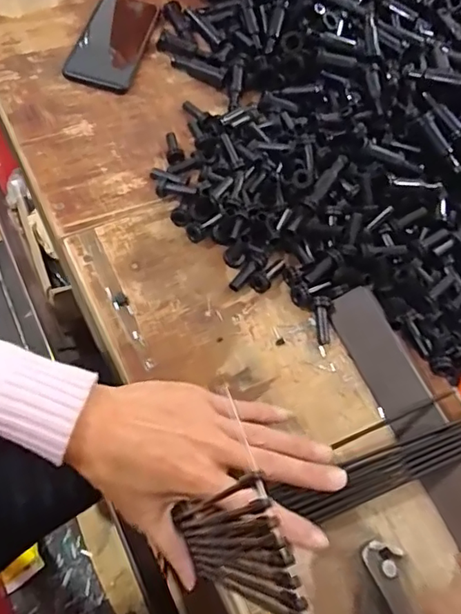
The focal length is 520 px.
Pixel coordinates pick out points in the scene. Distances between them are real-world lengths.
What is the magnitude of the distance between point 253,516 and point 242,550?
0.070ft

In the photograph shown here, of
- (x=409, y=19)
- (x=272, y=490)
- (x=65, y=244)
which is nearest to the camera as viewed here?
(x=272, y=490)

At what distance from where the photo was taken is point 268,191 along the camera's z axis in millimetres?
498

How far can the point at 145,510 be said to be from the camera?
37.1cm

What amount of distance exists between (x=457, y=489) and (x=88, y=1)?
60.6cm

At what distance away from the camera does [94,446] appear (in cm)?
35.0

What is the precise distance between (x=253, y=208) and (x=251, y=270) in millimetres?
61

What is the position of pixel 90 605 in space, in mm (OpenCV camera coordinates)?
(-247, 501, 970)

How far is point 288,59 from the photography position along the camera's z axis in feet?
1.78

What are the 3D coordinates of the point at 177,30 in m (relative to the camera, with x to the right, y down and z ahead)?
(-0.061, -0.325, 0.565)

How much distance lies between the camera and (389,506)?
42.3 cm

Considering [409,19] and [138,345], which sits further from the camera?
[409,19]

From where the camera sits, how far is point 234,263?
0.47 meters

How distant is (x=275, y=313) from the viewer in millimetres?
460

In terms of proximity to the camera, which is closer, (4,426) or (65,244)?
(4,426)

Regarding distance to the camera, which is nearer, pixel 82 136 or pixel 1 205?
pixel 82 136

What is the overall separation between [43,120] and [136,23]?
28.4 centimetres

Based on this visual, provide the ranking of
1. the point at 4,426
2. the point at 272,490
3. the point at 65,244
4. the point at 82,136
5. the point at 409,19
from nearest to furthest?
the point at 4,426
the point at 272,490
the point at 65,244
the point at 82,136
the point at 409,19

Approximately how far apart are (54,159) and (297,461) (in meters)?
0.33

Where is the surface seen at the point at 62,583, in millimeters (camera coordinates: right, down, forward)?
(-299, 473, 971)

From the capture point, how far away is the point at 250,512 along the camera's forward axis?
37.9 centimetres

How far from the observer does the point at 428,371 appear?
1.561ft
